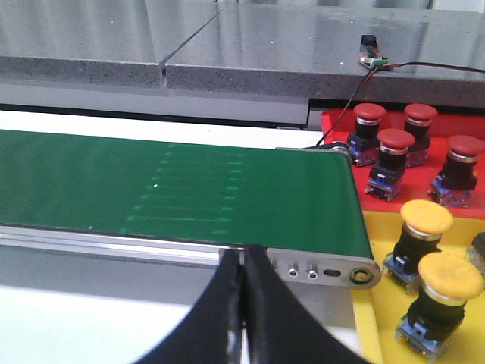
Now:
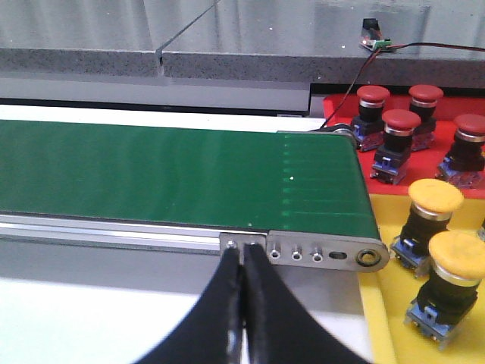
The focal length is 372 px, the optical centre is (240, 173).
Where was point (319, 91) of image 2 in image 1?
[317, 105]
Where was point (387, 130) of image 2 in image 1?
[382, 149]
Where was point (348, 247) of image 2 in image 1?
[341, 265]
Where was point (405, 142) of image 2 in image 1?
[399, 161]
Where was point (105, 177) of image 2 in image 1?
[109, 191]
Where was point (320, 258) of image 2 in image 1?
[315, 276]
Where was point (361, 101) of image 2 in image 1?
[358, 119]
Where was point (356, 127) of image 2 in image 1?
[352, 143]
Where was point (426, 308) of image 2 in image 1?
[415, 324]
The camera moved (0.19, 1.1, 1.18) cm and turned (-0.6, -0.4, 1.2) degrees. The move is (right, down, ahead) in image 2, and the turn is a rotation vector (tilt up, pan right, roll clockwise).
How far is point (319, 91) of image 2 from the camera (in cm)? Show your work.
In image 1: (317, 105)
Lens distortion: small
Corrected for the turn = (317, 105) rotated by (0.6, 0.4, -1.2) degrees = (318, 99)
Shift in y = 99 - 91 = 8 px, too small to triangulate
Estimated depth: about 56.0 cm
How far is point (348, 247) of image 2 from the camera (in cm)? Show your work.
In image 1: (341, 265)
Lens distortion: small
Corrected for the turn = (341, 265) rotated by (0.6, 0.4, -1.2) degrees = (345, 259)
Shift in y = 259 - 247 = 12 px
Pixels from centre = 259 - 173 = 86 px
Depth = (focal length * move down - pixels from centre * move ahead) / shift = (372 * 1.1 - 86 * 1.18) / 12 = (409.2 - 101.48) / 12 = 307.72 / 12 = 25.6 cm
